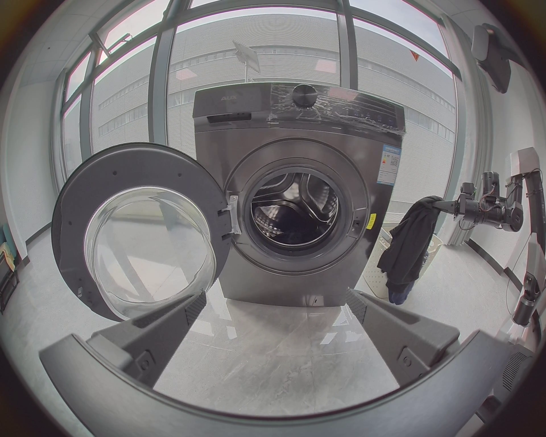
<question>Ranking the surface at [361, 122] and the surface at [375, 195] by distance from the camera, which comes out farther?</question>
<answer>The surface at [375, 195].</answer>
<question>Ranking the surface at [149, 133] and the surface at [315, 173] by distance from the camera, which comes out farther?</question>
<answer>The surface at [149, 133].</answer>
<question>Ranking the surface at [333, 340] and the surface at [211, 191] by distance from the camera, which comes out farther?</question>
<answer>The surface at [333, 340].</answer>
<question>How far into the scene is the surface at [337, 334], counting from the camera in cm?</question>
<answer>50 cm.</answer>
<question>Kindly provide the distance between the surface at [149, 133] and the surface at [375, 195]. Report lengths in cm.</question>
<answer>152 cm.</answer>
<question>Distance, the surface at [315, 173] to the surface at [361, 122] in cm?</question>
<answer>18 cm.</answer>
